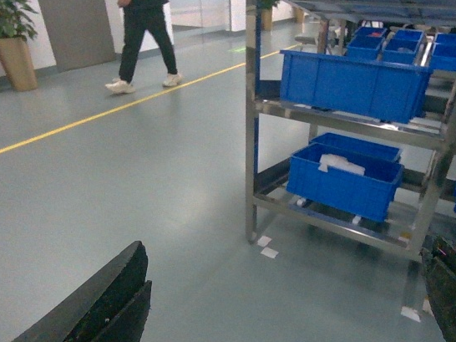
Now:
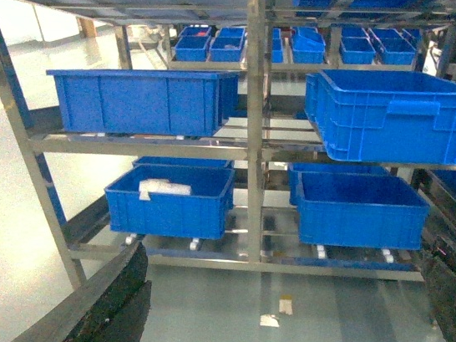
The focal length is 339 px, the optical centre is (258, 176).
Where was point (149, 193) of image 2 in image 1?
[328, 166]
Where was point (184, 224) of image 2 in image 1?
[352, 201]
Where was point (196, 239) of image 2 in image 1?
[359, 217]
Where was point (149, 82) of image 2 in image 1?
[361, 68]
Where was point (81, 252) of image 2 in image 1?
[261, 201]
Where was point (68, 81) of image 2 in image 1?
[294, 60]
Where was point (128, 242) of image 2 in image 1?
[299, 203]
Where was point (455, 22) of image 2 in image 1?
out of view
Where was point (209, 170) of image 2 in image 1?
[378, 160]
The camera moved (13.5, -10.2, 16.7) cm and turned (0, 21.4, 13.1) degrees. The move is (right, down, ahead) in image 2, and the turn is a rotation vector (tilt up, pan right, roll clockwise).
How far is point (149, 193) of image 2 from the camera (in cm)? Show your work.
Same point in image 1: (328, 166)
Lens distortion: small
Without the rotation = (328, 166) rotated by (0, -21.4, -13.1) degrees = (197, 165)
Parallax in x = 197 - 149 = 48 px
Pixels from centre = 197 - 258 = -61 px
Depth = (focal length × move right - pixels from centre × move ahead) / parallax = (339 × 13.5 - (-61) × 16.7) / 48 = (4576.5 - (-1018.7)) / 48 = 5595.2 / 48 = 116.6 cm
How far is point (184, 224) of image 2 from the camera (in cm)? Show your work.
Same point in image 1: (352, 201)
Lens distortion: small
Without the rotation = (352, 201) rotated by (0, -21.4, -13.1) degrees = (227, 193)
Parallax in x = 227 - 184 = 43 px
Pixels from centre = 227 - 258 = -31 px
Depth = (focal length × move right - pixels from centre × move ahead) / parallax = (339 × 13.5 - (-31) × 16.7) / 43 = (4576.5 - (-517.7)) / 43 = 5094.2 / 43 = 118.5 cm
